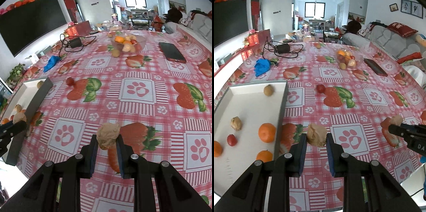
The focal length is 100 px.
Question: how far is it the tray at 283,104 to the husked fruit at 316,137
Answer: It's about 5.2 in.

Question: how far is it the spot at pixel 330,103 to the worktop at 375,97
Answer: It's about 5.9 in.

Question: how far is it the spot at pixel 330,68 to the spot at pixel 305,118
Answer: It's about 9.6 in.

Question: how far is it the spot at pixel 323,132 to the spot at pixel 314,182
Answer: It's about 3.8 in.

Question: how far is it the spot at pixel 351,126 to the spot at pixel 318,177
Answer: It's about 4.9 in.

Question: What's the depth to the tray at 283,104?
Answer: It's 8.1 in away.

Question: Give the depth of the spot at pixel 323,132 relative to the camera.
Answer: I'd say 4.3 in.

